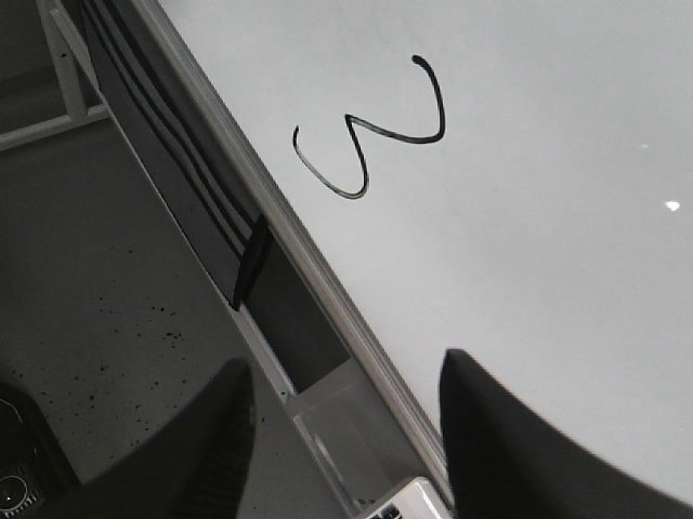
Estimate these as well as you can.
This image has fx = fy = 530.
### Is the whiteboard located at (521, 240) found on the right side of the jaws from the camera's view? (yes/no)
yes

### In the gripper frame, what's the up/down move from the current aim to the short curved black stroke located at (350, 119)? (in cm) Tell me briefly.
Nudge it 3.2 centimeters up.

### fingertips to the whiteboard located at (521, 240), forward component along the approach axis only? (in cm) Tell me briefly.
15.9 centimeters forward.

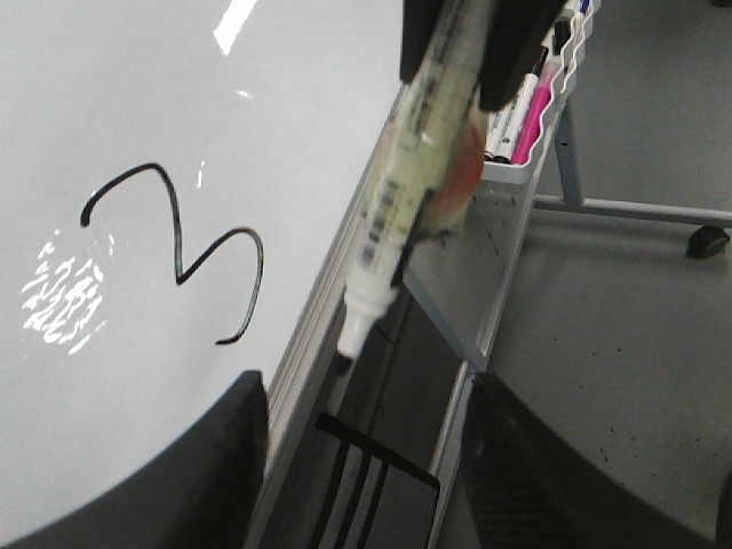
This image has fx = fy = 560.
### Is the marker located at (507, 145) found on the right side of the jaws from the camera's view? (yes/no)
yes

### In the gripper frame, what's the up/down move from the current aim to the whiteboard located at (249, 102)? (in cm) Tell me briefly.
Nudge it 3.8 centimeters up.

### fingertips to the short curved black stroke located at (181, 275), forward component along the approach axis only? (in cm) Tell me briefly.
17.1 centimeters forward.

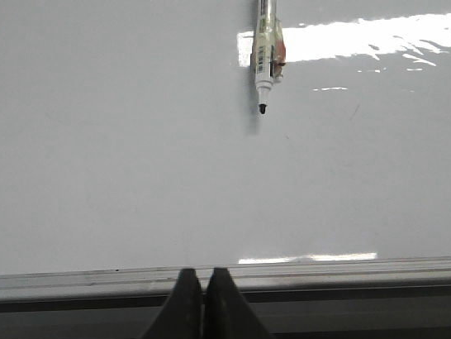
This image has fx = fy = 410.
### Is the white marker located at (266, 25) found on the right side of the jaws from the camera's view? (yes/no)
yes

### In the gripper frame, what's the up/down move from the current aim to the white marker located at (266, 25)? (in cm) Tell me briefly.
Nudge it 7.4 centimeters up.

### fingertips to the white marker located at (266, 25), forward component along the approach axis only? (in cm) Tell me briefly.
27.1 centimeters forward.

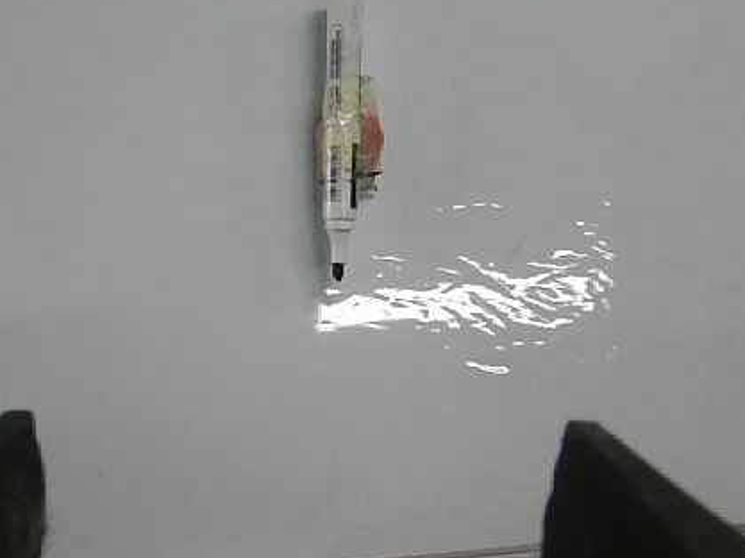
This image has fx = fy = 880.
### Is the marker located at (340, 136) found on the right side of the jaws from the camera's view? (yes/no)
yes

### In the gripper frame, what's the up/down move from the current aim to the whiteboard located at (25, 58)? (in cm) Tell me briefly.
Nudge it 0.4 centimeters up.

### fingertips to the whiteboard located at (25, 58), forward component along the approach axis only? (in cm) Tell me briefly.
29.8 centimeters forward.

